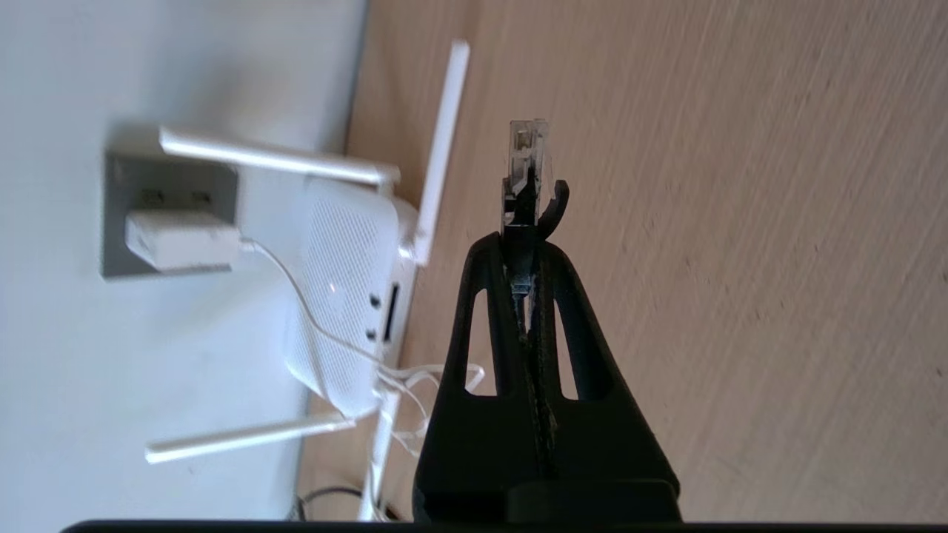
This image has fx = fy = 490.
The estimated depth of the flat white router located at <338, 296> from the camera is 422 millimetres.
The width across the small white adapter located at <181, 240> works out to 44 millimetres.
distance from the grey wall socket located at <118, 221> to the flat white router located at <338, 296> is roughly 164 millimetres
